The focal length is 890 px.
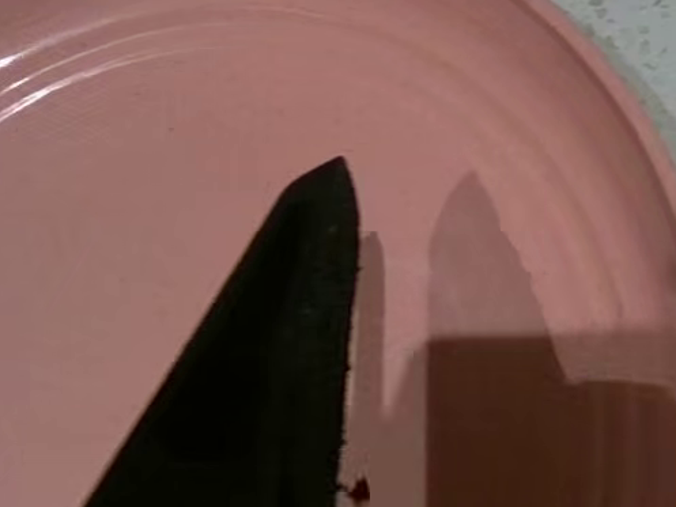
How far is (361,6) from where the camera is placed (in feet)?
0.591

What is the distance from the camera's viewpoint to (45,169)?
0.202 meters

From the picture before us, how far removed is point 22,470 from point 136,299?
3.7 cm

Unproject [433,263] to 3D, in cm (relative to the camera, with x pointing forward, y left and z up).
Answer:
(16.3, -1.8, -0.2)

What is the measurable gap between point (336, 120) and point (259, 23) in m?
0.030

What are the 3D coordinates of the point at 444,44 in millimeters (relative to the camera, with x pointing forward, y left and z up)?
(170, -21, 41)

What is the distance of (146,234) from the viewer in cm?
18.9

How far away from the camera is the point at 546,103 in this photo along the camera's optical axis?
0.507 feet

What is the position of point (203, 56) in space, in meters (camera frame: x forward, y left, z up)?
(0.196, 0.027, 0.042)

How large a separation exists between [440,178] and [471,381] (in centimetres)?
3.9

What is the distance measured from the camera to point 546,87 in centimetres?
15.4

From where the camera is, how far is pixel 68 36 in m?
0.208

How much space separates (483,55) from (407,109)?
0.019 metres

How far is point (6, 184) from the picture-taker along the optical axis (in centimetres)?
20.5

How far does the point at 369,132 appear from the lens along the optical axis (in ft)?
0.576

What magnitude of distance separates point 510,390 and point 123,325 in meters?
0.078

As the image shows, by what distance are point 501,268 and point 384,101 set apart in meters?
0.043

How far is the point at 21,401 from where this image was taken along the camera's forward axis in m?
0.188
